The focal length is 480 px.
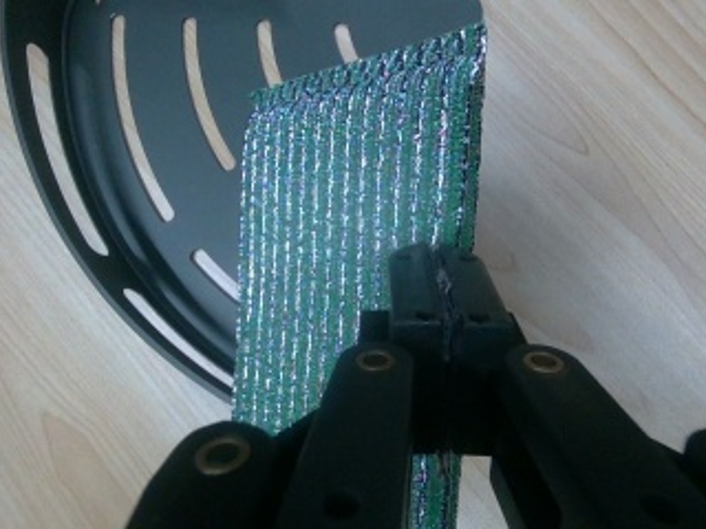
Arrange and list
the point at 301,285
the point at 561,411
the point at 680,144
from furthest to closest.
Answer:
1. the point at 680,144
2. the point at 301,285
3. the point at 561,411

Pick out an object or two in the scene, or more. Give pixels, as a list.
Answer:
- glittery green mesh sheet [358,208]

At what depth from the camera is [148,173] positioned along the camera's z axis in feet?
0.828

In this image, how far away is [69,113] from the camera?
0.850ft

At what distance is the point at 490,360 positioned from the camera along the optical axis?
3.03 inches

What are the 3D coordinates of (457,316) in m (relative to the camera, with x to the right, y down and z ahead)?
(0.018, 0.009, 0.081)

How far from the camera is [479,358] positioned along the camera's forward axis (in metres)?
0.077

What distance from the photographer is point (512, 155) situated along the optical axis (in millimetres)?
226

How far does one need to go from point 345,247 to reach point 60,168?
0.624ft

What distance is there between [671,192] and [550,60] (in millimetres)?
85

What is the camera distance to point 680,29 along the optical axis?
219 millimetres

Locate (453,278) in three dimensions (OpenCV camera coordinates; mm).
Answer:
(20, 3, 93)

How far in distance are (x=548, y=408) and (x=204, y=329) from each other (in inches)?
8.02

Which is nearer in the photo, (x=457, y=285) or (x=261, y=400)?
(x=457, y=285)

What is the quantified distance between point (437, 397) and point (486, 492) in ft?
0.527

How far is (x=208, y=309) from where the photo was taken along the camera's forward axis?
240mm

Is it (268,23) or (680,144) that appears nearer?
(680,144)

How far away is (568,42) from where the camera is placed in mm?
227
